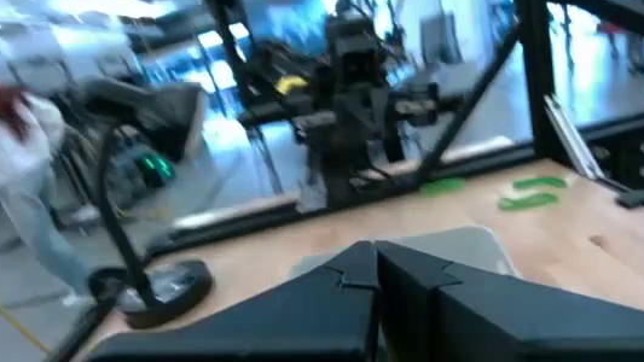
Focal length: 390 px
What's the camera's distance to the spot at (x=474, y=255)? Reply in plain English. 0.38 m.
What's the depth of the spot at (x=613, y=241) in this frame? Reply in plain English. 0.41 m, roughly.
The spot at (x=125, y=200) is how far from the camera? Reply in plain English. Estimated at 4.28 m.
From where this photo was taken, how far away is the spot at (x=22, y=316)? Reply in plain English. It's roughly 2.61 m from the lens.
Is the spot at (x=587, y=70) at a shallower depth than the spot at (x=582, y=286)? no
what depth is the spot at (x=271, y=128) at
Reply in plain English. About 1.32 m from the camera.
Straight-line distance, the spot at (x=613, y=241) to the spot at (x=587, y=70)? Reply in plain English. Straight line: 4.28 m.
